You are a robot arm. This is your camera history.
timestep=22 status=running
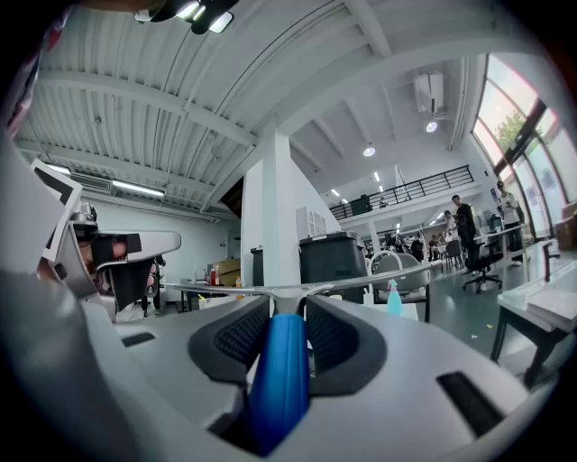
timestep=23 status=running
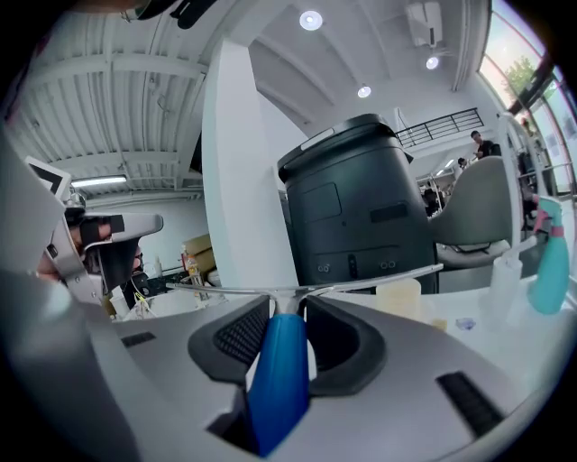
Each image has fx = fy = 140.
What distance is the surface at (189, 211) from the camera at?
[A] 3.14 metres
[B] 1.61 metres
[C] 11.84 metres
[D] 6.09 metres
A
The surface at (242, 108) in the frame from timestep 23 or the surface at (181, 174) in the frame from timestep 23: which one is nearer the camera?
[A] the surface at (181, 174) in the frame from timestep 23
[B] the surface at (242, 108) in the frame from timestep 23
B
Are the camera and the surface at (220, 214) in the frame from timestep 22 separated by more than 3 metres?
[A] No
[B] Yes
B
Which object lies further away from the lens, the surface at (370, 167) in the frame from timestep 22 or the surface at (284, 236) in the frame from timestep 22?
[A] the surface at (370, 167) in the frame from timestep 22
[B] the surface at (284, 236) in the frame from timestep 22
A
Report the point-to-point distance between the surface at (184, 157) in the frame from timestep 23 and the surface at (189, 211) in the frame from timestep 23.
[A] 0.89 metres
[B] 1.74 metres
B
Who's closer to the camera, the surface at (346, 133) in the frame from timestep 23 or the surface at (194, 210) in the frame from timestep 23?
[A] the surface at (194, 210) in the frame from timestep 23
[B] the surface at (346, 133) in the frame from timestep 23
B
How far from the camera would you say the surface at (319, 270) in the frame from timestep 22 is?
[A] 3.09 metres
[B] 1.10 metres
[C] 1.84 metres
B
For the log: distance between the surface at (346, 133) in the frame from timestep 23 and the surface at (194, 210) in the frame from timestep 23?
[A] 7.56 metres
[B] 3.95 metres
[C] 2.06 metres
B
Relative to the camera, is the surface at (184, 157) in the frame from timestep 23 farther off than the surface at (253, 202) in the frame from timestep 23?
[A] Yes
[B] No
A
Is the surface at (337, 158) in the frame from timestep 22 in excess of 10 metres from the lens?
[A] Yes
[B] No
B
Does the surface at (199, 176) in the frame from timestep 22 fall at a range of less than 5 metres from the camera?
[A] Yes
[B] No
A
